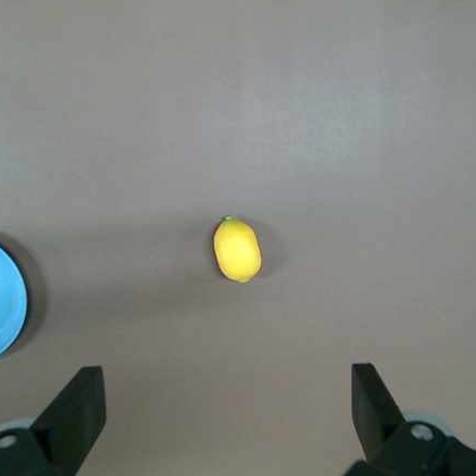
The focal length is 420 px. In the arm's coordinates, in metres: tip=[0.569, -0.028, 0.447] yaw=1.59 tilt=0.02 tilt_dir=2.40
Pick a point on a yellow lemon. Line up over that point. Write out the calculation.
Yellow lemon: at (236, 247)
Where the gripper would land: (241, 232)
Offset right in the picture ≈ -0.006 m
Offset up in the picture ≈ -0.019 m
Picture right, in the arm's axes = (cos(yaw), sin(yaw)) = (cos(1.59), sin(1.59)) = (-0.019, 1.000)
Picture up, in the arm's axes = (-sin(yaw), cos(yaw)) = (-1.000, -0.019)
Move = offset right · picture right + offset up · picture up = -0.006 · (-0.019, 1.000) + (-0.019) · (-1.000, -0.019) = (0.019, -0.006) m
Goal = tip + move = (0.569, -0.028) + (0.019, -0.006) = (0.588, -0.034) m
Distance to move = √(0.019² + (-0.006)²) = 0.01992 m
Lined up to begin with (within 0.02 m)? 0.01992 < 0.02, so yes
